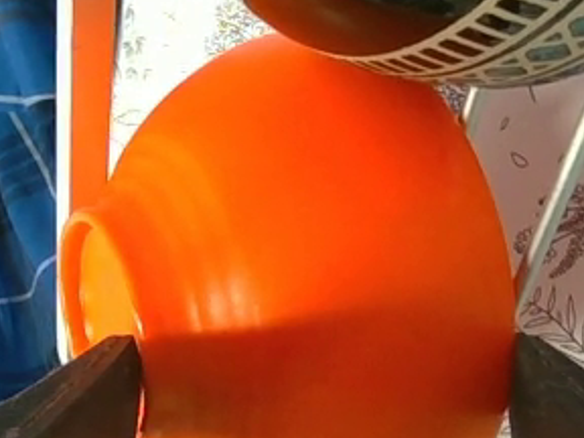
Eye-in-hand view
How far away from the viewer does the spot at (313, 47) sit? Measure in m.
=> 0.121
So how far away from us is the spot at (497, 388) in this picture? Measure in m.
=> 0.141
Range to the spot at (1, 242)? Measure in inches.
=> 19.3
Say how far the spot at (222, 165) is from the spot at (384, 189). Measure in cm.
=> 2.7
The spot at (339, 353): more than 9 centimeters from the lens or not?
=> yes
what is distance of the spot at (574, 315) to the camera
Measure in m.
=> 0.188
